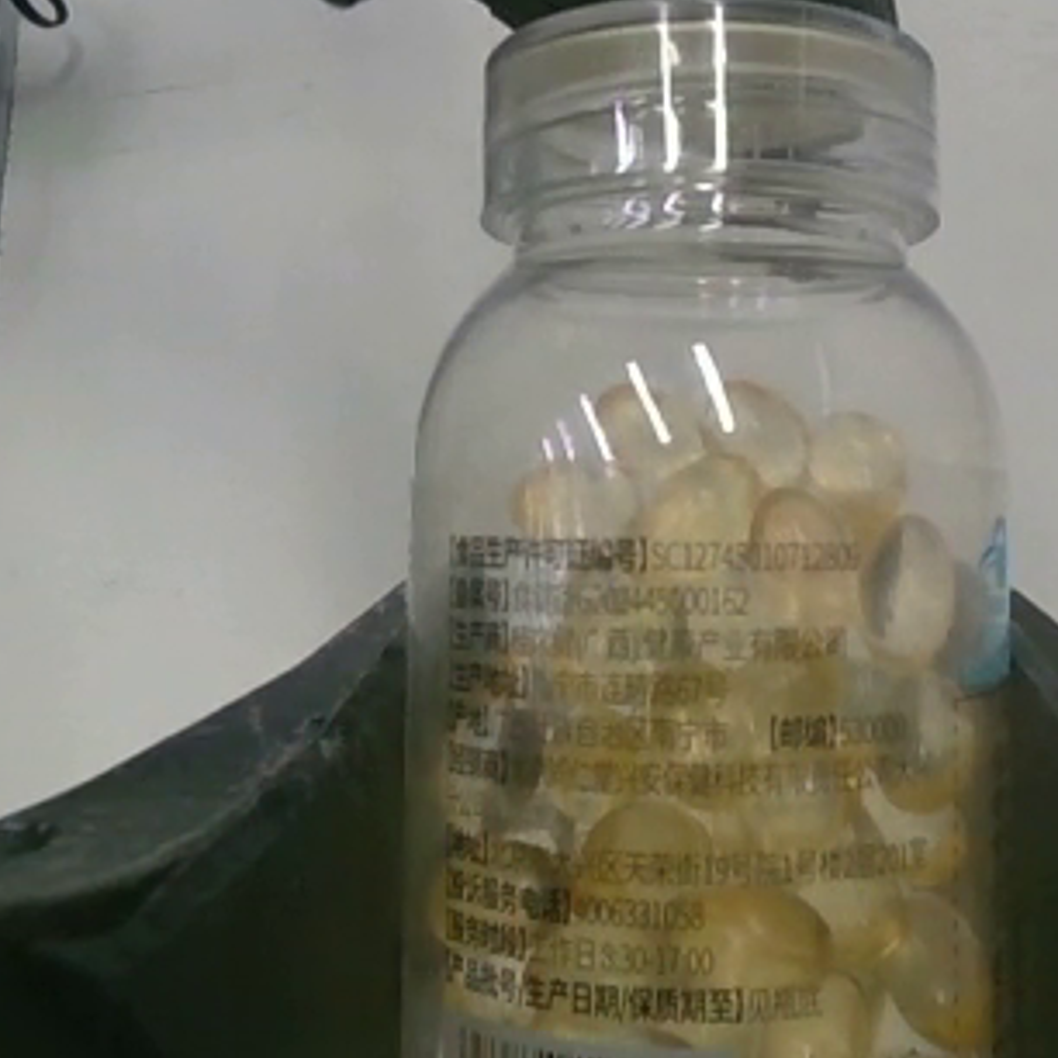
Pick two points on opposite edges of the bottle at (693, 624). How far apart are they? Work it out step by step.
Physical span ≈ 4.7 cm
Endpoints: (413, 624), (1004, 624)
Apparent span = 1004 - 413 = 591 px
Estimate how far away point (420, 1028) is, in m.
0.10
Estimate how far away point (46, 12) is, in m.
0.62
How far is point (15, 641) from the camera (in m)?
0.40
